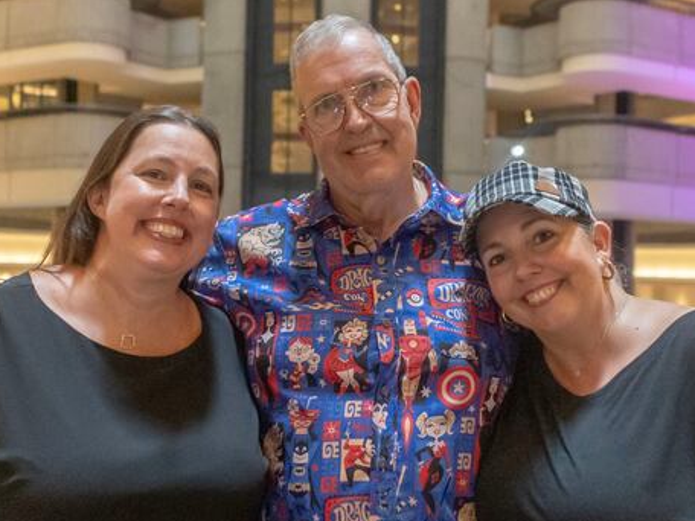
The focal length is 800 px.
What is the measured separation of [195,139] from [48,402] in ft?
2.49

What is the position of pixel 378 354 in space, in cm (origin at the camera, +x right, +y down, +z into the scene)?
(9, 27, 227)

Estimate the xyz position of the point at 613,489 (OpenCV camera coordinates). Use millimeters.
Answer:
(609, 525, 1811)

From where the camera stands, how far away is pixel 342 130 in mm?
2330

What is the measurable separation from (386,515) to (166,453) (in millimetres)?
623

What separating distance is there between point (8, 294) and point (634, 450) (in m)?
1.57

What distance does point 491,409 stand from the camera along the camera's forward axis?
7.47ft

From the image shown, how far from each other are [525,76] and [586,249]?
11643 mm

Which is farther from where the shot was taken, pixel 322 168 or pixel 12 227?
pixel 12 227

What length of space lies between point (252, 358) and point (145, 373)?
0.38m

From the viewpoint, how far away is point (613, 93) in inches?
496

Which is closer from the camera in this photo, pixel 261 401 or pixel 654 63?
pixel 261 401

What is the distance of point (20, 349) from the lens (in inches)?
77.2

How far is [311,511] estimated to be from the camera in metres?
2.24

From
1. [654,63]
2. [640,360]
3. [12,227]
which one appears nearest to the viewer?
[640,360]

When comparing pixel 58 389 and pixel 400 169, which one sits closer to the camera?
pixel 58 389

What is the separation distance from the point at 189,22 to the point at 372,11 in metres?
3.04

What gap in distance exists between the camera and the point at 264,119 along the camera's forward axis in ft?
43.5

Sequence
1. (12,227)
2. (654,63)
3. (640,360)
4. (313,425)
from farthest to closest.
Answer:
(12,227)
(654,63)
(313,425)
(640,360)

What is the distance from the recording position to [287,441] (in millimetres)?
2287

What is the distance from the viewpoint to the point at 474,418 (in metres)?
2.25

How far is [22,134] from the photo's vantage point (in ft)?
41.9

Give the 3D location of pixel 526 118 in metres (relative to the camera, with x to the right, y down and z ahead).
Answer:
(3.33, -2.65, 14.71)
